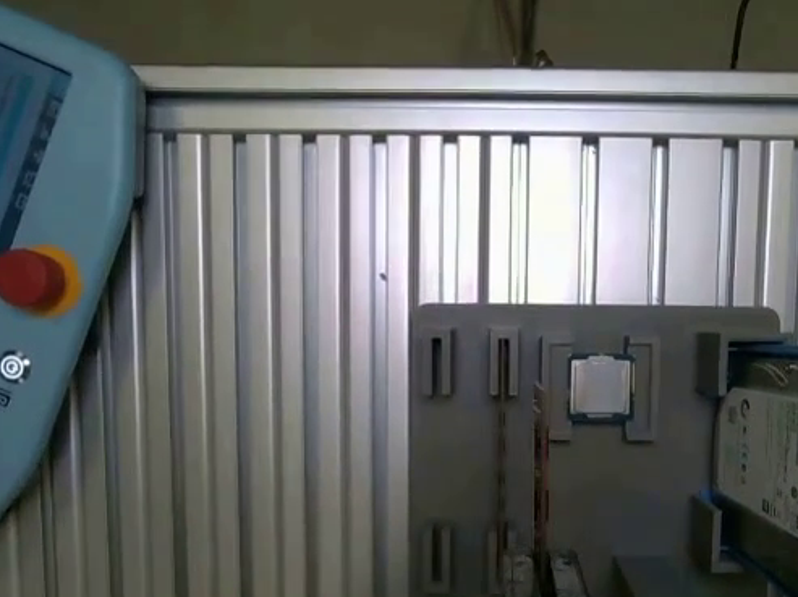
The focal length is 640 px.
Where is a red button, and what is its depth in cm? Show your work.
Pixel: (29, 280)
Opposite edges: (29, 249), (29, 309)
Apparent span = 309 - 249 = 60 px
Real span ≈ 3.0 cm
Distance = focal length * real span / apparent span = 640 * 3.0 / 60 = 32.0 cm
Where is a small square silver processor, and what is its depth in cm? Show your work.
Pixel: (601, 377)
Opposite edges: (601, 355), (601, 419)
Apparent span = 419 - 355 = 64 px
Real span ≈ 3.6 cm
Distance = focal length * real span / apparent span = 640 * 3.6 / 64 = 36.0 cm
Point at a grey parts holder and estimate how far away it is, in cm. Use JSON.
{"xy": [623, 479], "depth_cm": 36.4}
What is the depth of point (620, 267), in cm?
36.2
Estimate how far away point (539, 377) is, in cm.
35.5
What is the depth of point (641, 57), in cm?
98.2
